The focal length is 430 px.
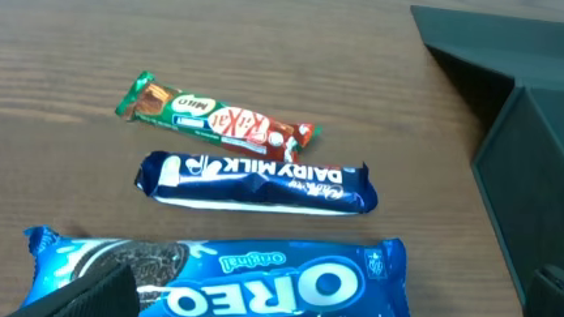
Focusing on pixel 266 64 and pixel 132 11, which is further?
pixel 132 11

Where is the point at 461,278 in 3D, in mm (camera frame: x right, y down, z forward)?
(107, 72, 247)

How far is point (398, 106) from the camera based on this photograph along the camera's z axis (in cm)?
34.7

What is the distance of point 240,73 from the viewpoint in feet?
1.185

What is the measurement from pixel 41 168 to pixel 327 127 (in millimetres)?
192

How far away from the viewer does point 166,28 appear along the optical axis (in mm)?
398

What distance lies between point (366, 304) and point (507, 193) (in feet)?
0.439

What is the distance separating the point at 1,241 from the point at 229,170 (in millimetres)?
126

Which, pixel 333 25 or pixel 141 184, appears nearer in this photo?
pixel 141 184

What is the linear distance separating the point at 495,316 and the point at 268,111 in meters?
0.208

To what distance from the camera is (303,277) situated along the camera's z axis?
0.191 meters

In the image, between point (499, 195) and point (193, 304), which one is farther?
point (499, 195)

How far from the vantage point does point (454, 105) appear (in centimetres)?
35.4

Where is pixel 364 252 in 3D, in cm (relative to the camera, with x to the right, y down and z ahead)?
(4.0, 4.4, 20.0)

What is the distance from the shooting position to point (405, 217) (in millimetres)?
274

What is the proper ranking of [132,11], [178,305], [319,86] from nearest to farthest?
[178,305], [319,86], [132,11]

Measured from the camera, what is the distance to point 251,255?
0.198m

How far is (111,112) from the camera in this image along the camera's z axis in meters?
0.320

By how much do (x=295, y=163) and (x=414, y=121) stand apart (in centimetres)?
12.5

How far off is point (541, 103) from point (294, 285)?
201 millimetres

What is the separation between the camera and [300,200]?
10.31 inches

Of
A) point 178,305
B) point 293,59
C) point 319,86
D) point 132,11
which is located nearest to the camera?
point 178,305

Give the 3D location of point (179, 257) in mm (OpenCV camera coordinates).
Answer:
(-45, 44, 198)
